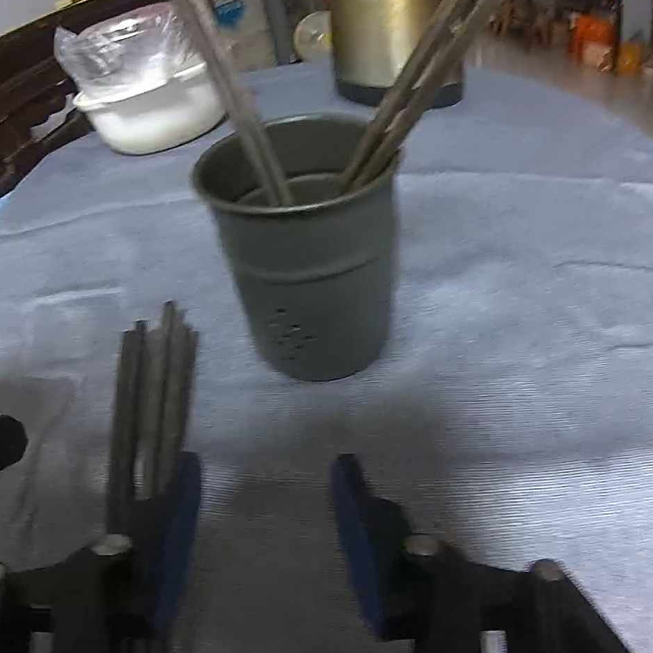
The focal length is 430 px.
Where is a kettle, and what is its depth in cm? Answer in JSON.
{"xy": [378, 1], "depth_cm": 30.4}
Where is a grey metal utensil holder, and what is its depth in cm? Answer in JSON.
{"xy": [311, 265], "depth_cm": 14.8}
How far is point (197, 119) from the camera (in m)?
0.397
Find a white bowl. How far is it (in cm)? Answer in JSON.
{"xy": [164, 117], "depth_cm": 37.8}
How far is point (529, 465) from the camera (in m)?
0.155
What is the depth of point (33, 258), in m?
0.336
